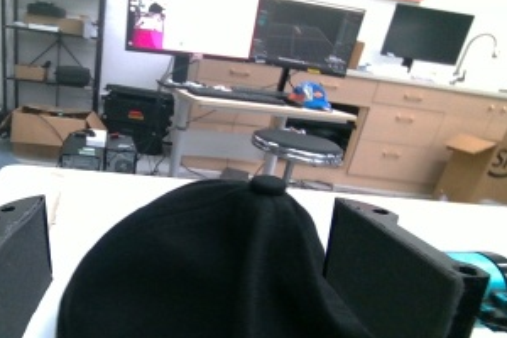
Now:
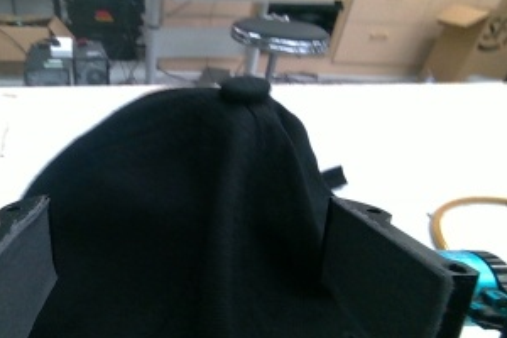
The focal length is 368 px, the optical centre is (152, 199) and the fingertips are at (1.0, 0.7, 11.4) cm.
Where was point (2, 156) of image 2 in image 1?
[54, 224]
